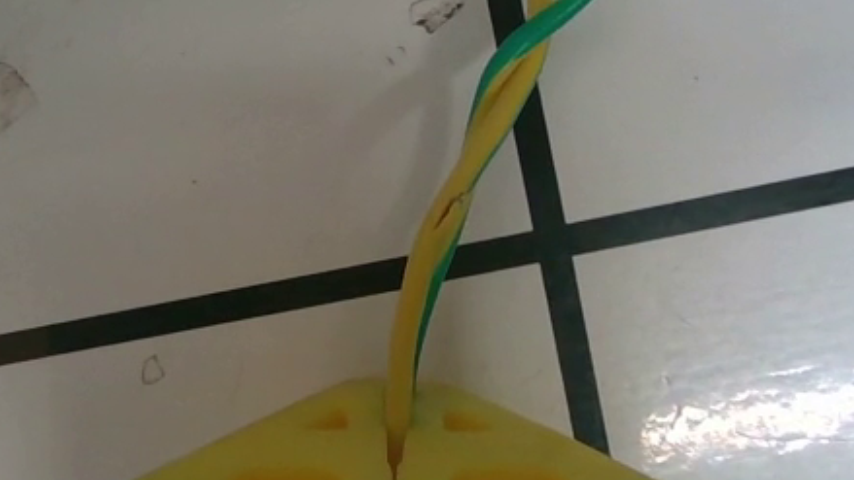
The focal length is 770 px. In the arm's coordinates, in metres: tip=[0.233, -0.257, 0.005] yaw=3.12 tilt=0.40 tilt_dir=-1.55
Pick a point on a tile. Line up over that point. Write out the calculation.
Tile: pixel (804, 368)
Spot straight below the gripper: (395, 417)
Error right in the image ≈ 0.050 m
Error up in the image ≈ 0.007 m
Image right, in the arm's axes = (cos(yaw), sin(yaw)) = (cos(3.12), sin(3.12)) = (-1.000, 0.022)
Image up, in the arm's axes = (-sin(yaw), cos(yaw)) = (-0.022, -1.000)
Move = error right · image right + error up · image up = 0.050 · (-1.000, 0.022) + 0.007 · (-0.022, -1.000) = (-0.050, -0.006) m
New position = tip + move = (0.233, -0.257) + (-0.050, -0.006) = (0.183, -0.263) m
Distance to move = √((-0.050)² + (-0.006)²) = 0.050 m
Lined up before moving (within 0.02 m)? 0.050 ≥ 0.02, so no
